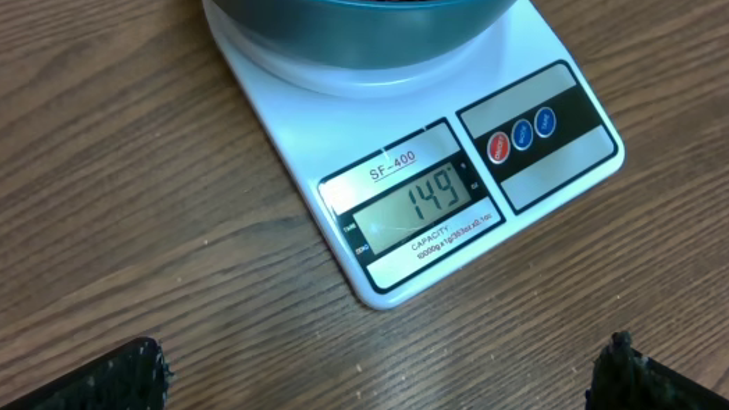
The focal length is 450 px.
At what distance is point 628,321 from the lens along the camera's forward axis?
0.21 m

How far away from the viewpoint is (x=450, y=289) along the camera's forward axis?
207mm

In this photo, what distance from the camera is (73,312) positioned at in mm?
193

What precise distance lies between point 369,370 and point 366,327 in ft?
0.06

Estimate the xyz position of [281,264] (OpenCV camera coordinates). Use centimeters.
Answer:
(-3.7, 2.7, 20.5)

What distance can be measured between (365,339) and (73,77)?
0.19m

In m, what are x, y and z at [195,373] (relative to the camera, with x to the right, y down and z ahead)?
(-0.070, 0.070, 0.190)

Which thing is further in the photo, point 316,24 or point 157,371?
point 316,24

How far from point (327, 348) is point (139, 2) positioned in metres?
0.20

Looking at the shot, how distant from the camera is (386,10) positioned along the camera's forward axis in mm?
127

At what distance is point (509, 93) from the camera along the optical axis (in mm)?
214

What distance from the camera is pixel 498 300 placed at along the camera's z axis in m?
0.21

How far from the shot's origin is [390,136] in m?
0.20

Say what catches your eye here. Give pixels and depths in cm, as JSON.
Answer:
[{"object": "white scale", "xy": [288, 120], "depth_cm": 20.3}]

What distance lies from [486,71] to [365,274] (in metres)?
0.11

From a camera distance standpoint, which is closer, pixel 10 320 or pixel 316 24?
pixel 316 24

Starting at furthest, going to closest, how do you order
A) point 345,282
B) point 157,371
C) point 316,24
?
point 345,282 → point 316,24 → point 157,371

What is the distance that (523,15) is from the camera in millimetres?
226
